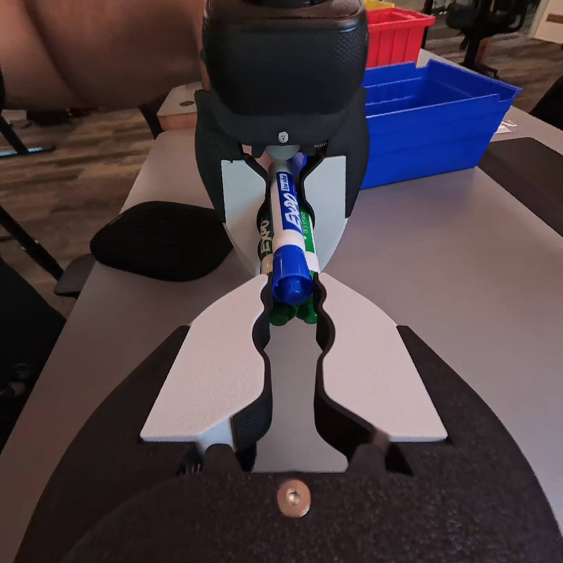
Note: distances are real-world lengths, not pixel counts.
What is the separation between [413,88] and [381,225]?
33.8 cm

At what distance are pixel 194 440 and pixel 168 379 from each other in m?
0.020

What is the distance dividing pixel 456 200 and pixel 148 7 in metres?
0.386

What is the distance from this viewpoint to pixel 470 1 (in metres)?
4.653

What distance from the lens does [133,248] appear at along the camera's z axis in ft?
1.173

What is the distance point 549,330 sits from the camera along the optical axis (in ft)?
0.792

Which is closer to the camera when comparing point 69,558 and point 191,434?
point 69,558

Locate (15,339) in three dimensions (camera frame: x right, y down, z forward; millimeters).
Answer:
(-234, 52, 264)

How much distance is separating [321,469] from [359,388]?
157mm

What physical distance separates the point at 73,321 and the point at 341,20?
350mm

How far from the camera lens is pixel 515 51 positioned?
3.745 m

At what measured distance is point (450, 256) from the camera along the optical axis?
31.8 cm

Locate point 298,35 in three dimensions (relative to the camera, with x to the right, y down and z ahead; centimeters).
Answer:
(0.4, -5.9, 7.3)

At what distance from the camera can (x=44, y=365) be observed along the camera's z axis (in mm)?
282

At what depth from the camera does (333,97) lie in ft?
0.275

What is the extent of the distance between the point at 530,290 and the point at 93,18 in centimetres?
45.7

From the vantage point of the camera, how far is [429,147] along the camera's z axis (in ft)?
1.308

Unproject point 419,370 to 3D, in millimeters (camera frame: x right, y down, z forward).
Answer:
(38, 25, 76)

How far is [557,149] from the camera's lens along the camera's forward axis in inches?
18.01
